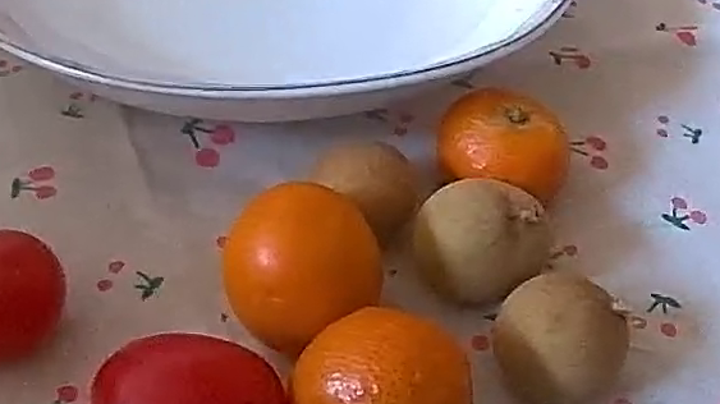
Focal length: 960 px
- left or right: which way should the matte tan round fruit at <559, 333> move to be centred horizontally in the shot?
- left
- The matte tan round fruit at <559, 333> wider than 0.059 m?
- no
